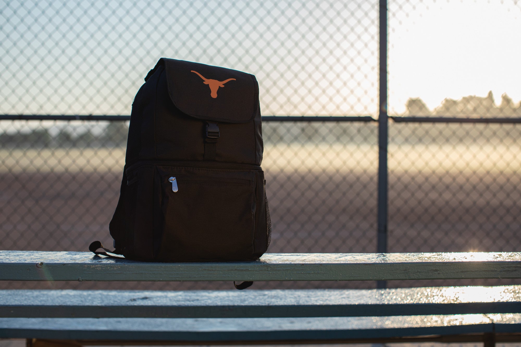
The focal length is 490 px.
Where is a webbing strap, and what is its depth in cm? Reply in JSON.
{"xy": [211, 141], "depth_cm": 109.7}
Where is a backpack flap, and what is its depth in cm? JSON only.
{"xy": [210, 91], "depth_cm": 112.3}
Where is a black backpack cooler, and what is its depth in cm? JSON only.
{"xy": [193, 169], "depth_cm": 108.7}
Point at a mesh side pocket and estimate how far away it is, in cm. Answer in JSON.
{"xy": [267, 220], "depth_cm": 117.3}
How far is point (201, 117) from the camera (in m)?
1.091
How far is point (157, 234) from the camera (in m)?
1.066
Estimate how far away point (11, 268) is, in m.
1.027
